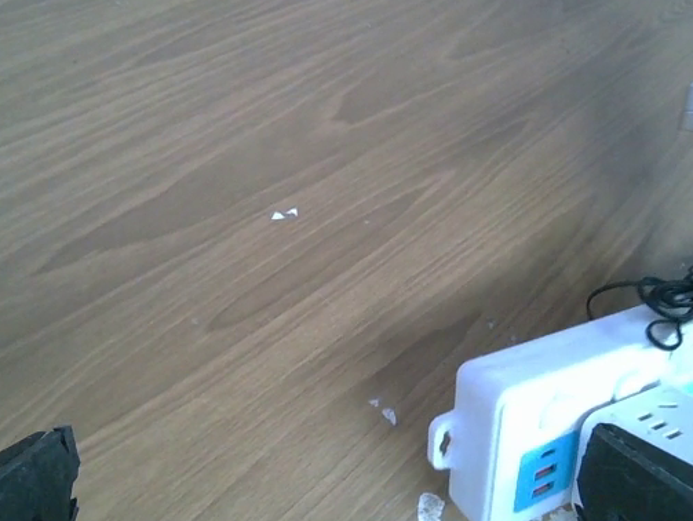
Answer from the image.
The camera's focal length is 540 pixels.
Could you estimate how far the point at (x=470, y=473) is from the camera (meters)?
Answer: Approximately 0.223 m.
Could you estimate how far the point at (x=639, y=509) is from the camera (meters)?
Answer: Approximately 0.076 m.
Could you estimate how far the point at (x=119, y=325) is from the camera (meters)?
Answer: Approximately 0.257 m.
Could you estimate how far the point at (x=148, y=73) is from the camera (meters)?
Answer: Approximately 0.320 m.
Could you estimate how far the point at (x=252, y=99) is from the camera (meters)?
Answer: Approximately 0.333 m.
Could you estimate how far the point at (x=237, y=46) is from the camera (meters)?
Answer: Approximately 0.347 m.
